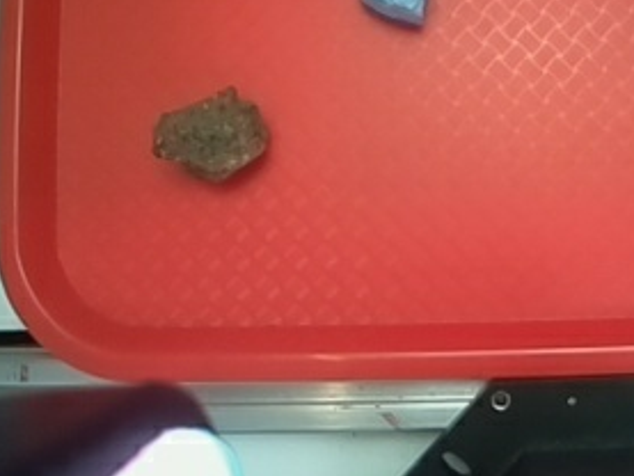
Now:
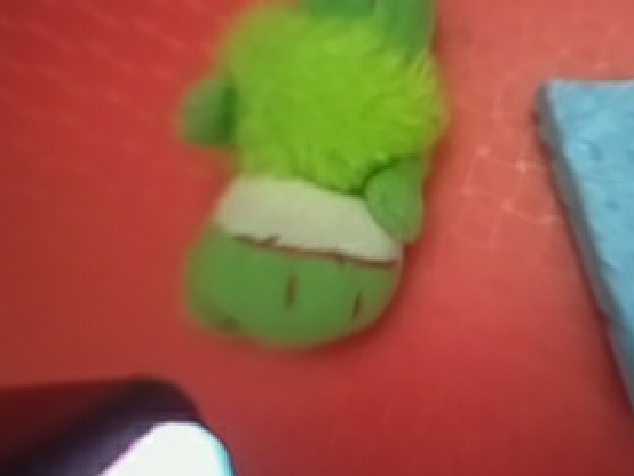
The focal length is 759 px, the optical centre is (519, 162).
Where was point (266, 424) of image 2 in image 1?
out of view
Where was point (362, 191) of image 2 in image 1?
out of view
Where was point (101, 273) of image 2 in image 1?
out of view
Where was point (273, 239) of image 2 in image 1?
out of view
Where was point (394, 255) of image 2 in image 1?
out of view
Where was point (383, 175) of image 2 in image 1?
out of view
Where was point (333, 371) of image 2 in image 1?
out of view
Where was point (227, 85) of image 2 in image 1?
out of view
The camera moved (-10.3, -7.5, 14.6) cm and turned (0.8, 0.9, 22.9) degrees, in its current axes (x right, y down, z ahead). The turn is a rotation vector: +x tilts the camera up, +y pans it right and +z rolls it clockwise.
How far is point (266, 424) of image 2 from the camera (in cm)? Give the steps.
Same point in image 1: out of view, so can't triangulate
Depth by eye ≈ 14.1 cm
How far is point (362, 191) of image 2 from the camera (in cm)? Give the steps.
Same point in image 1: out of view, so can't triangulate
Depth by eye ≈ 12.6 cm
